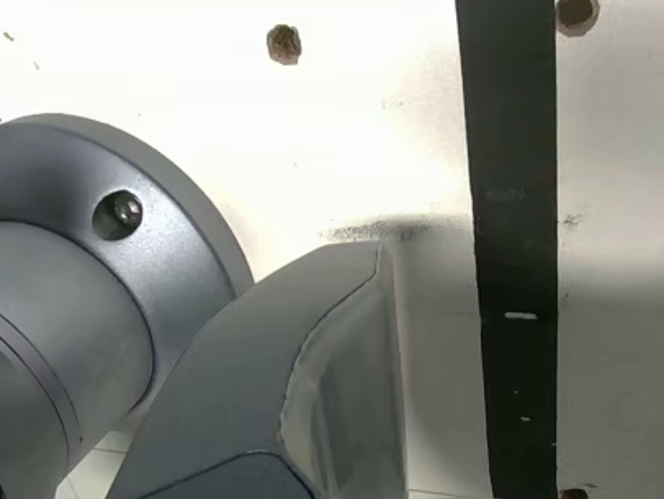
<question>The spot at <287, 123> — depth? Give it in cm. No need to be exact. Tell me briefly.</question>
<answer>About 16 cm.</answer>
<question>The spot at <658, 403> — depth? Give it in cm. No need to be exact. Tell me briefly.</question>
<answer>About 16 cm.</answer>
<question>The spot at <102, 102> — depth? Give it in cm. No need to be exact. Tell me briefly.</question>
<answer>About 18 cm.</answer>
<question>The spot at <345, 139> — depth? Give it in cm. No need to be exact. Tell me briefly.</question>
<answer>About 16 cm.</answer>
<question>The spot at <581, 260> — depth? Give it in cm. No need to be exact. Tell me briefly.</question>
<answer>About 15 cm.</answer>
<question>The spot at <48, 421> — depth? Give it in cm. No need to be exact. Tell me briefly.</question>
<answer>About 15 cm.</answer>
